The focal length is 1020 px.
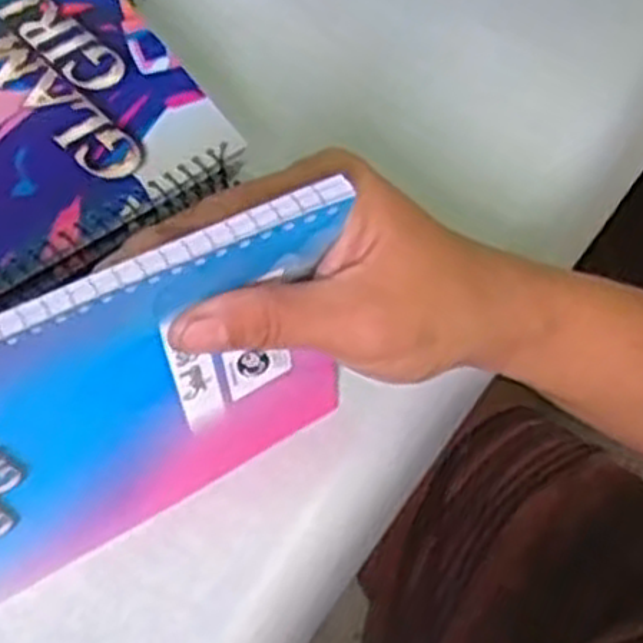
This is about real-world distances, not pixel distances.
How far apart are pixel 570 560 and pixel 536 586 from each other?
0.02 m

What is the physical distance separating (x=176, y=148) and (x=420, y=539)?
0.27m

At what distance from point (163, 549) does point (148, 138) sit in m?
0.15

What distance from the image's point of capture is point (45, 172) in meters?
0.37

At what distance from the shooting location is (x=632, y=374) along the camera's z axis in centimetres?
33.5

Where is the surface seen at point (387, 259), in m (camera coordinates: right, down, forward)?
(0.019, -0.018, 0.298)

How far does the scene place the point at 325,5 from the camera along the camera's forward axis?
494 mm

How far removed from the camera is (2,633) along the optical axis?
0.35 meters

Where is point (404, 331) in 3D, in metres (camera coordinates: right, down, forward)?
(0.024, 0.002, 0.302)

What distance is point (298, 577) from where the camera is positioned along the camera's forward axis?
0.37 metres

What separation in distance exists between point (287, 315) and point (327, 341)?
15 millimetres

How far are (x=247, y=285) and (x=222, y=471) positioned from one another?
10.5cm

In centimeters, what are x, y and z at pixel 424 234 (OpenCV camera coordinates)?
(3.1, -2.7, 31.0)

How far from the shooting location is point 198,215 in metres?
0.28

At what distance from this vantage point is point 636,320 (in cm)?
33.2

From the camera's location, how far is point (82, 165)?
1.225 feet

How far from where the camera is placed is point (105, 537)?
36.9cm
